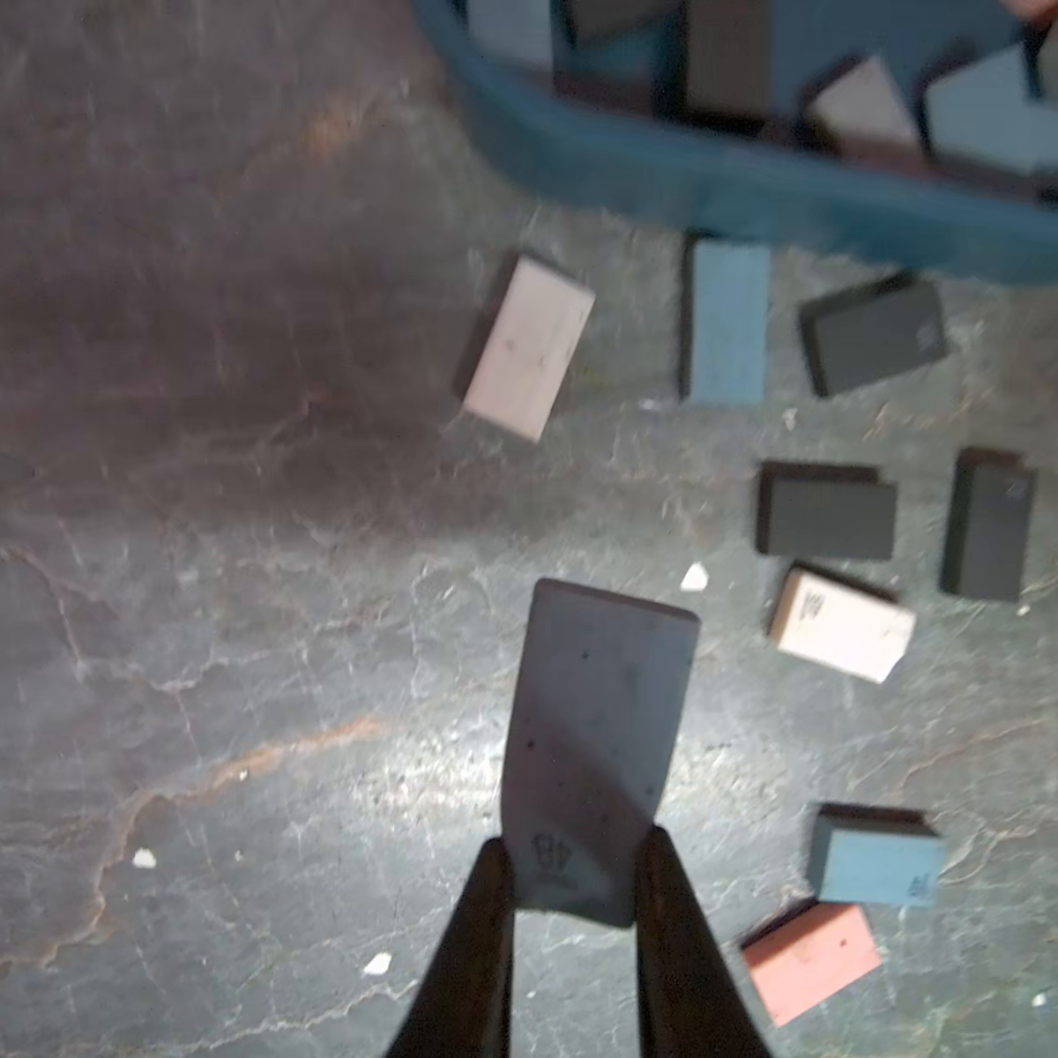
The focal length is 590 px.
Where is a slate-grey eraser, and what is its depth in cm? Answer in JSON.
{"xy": [870, 328], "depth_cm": 19.0}
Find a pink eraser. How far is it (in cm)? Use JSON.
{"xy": [817, 953], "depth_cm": 20.7}
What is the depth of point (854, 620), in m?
0.198
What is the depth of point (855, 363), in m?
0.191
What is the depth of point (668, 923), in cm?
7.3
